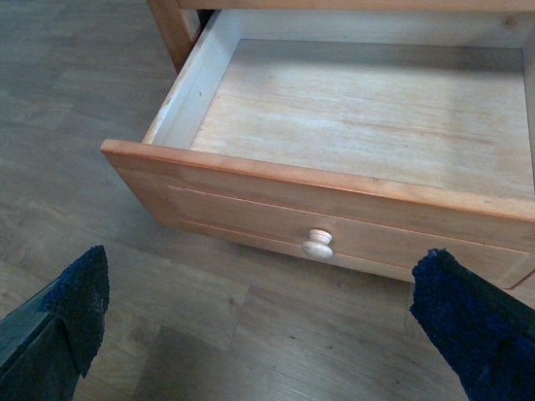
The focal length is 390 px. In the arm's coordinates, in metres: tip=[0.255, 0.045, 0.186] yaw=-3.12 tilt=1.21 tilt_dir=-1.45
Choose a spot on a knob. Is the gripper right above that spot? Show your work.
Knob: pixel (316, 248)
Where the gripper would land: below the image
Gap right in the image ≈ 0.020 m
Gap up in the image ≈ 0.100 m
Image right, in the arm's axes = (cos(yaw), sin(yaw)) = (cos(-3.12), sin(-3.12)) = (-1.000, -0.022)
Image up, in the arm's axes = (-sin(yaw), cos(yaw)) = (0.022, -1.000)
Move = gap right × image right + gap up × image up = 0.020 × (-1.000, -0.022) + 0.100 × (0.022, -1.000) = (-0.018, -0.100) m
Goal = tip + move = (0.255, 0.045) + (-0.018, -0.100) = (0.237, -0.055) m
Distance to move = √((-0.018)² + (-0.100)²) = 0.102 m
Lined up (within 0.02 m)? 0.102 ≥ 0.02, so no
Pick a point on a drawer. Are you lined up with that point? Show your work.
Drawer: pixel (372, 124)
Where the gripper would land: below the image
Gap right in the image ≈ 0.099 m
Gap up in the image ≈ 0.255 m
Image right, in the arm's axes = (cos(yaw), sin(yaw)) = (cos(-3.12), sin(-3.12)) = (-1.000, -0.022)
Image up, in the arm's axes = (-sin(yaw), cos(yaw)) = (0.022, -1.000)
Move = gap right × image right + gap up × image up = 0.099 × (-1.000, -0.022) + 0.255 × (0.022, -1.000) = (-0.093, -0.257) m
Goal = tip + move = (0.255, 0.045) + (-0.093, -0.257) = (0.162, -0.212) m
Distance to move = √((-0.093)² + (-0.257)²) = 0.273 m
Lined up (within 0.02 m)? 0.273 ≥ 0.02, so no
